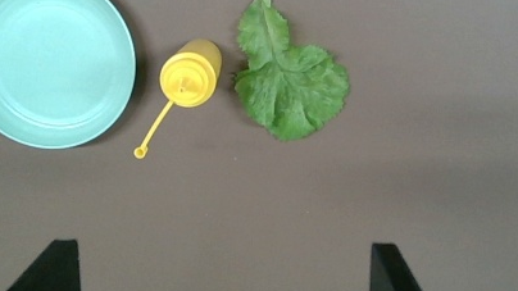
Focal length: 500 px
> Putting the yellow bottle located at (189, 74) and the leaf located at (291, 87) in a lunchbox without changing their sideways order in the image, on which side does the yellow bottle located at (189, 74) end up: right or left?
Left.
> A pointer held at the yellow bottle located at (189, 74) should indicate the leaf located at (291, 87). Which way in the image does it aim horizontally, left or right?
Right.
